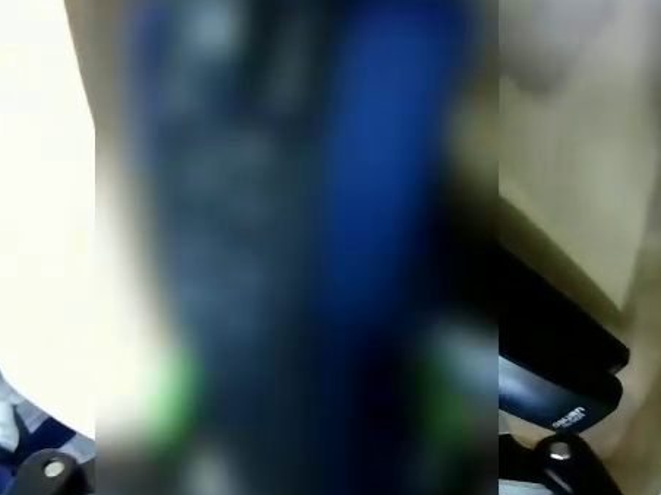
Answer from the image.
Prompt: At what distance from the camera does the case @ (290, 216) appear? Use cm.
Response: About 7.6 centimetres.

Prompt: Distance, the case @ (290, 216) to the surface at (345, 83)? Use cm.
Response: 2.0 centimetres or so.

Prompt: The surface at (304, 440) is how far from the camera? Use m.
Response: Roughly 0.078 metres from the viewpoint.

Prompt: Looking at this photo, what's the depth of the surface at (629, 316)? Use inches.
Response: 7.4 inches, roughly.

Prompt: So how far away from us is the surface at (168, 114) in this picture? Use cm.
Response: The camera is 7.4 centimetres from the surface at (168, 114).

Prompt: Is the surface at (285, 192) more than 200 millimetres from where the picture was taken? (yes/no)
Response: no

